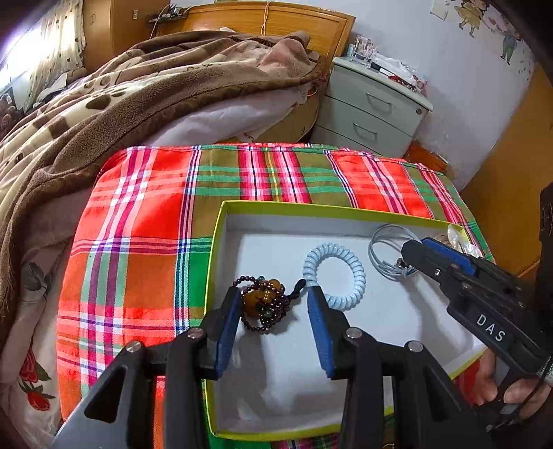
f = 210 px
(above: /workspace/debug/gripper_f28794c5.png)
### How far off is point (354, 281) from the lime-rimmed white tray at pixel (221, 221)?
11.2 cm

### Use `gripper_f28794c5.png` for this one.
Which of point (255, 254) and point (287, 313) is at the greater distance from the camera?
It's point (255, 254).

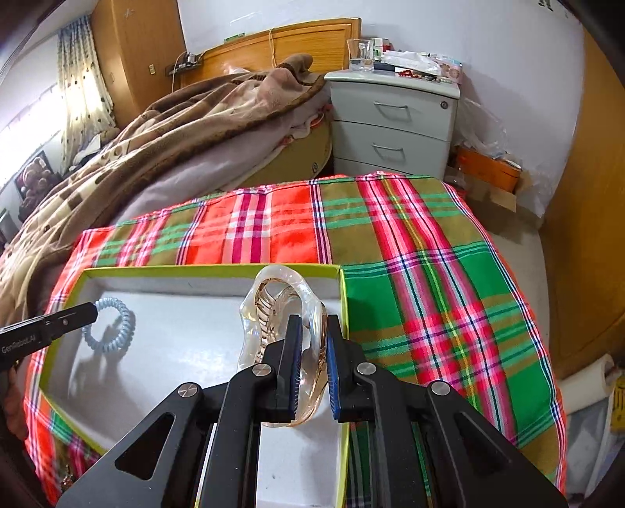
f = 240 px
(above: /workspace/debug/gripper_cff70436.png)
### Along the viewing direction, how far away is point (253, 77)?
Its depth is about 74.1 cm.

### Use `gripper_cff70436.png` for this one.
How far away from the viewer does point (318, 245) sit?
Approximately 20.2 cm.

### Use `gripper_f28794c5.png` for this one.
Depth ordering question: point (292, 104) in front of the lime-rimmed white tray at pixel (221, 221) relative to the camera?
No.

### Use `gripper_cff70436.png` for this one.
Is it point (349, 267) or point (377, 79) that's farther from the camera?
Point (377, 79) sits farther back.

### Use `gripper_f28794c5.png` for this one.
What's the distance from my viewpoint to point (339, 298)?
Roughly 14.8 cm.

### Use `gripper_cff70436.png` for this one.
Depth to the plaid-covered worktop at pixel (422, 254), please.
Roughly 18.3 cm.

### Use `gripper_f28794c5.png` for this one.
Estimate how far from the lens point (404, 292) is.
I'd say 16.2 cm.

